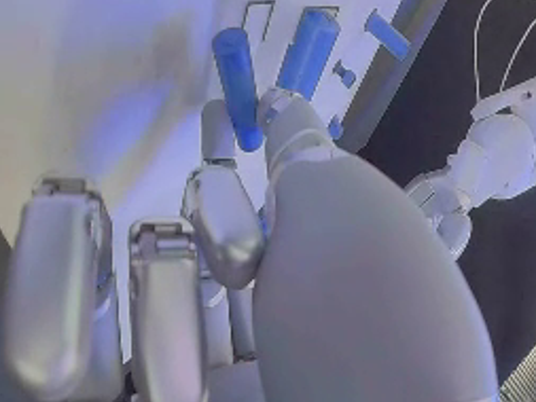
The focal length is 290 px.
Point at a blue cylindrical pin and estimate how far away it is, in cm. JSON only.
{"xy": [314, 41], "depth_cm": 14.0}
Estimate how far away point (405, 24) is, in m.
0.38
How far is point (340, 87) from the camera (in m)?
0.30
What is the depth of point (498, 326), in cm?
88.8
